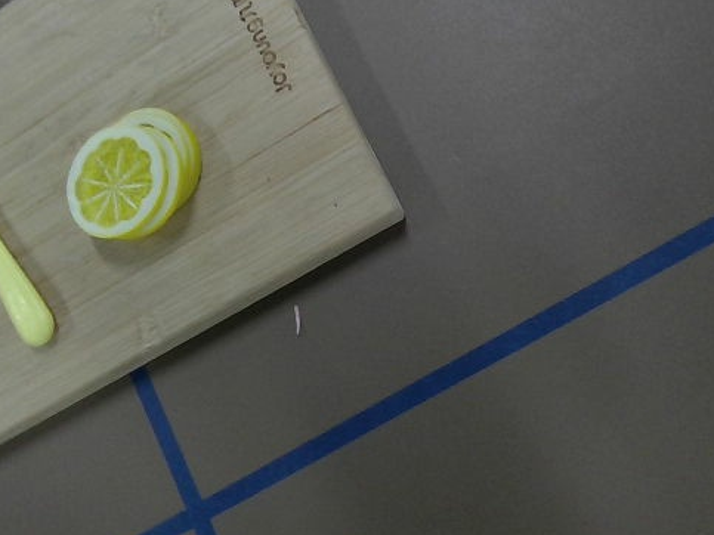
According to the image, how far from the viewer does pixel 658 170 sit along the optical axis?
0.30m

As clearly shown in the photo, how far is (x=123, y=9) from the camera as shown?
38.3 cm

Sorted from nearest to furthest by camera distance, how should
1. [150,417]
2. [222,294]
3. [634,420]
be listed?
[634,420] → [222,294] → [150,417]

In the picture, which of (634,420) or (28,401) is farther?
(28,401)

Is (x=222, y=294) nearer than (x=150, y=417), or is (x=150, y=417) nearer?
(x=222, y=294)

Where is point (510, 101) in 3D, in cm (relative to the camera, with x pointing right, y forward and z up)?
(7.4, 32.6, 8.0)

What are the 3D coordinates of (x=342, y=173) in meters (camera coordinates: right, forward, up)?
(-0.007, 0.331, 0.046)

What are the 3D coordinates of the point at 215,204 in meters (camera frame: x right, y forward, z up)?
(-0.073, 0.350, 0.032)

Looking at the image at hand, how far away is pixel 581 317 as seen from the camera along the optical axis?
1.002 ft

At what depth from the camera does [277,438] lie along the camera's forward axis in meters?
0.34

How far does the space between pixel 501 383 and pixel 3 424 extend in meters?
0.27

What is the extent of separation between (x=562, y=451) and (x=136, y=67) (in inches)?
11.60

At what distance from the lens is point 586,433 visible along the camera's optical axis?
30.0 cm

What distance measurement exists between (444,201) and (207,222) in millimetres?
121

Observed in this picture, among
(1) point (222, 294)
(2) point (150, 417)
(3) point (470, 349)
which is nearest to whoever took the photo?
(3) point (470, 349)

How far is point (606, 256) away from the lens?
12.01 inches

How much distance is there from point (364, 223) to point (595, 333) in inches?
4.56

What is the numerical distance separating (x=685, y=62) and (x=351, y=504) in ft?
0.84

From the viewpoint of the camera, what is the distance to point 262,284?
338mm

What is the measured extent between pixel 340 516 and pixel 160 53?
259 millimetres

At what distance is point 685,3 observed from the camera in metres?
0.31

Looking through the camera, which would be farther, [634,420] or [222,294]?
[222,294]

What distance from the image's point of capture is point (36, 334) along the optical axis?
0.36 m
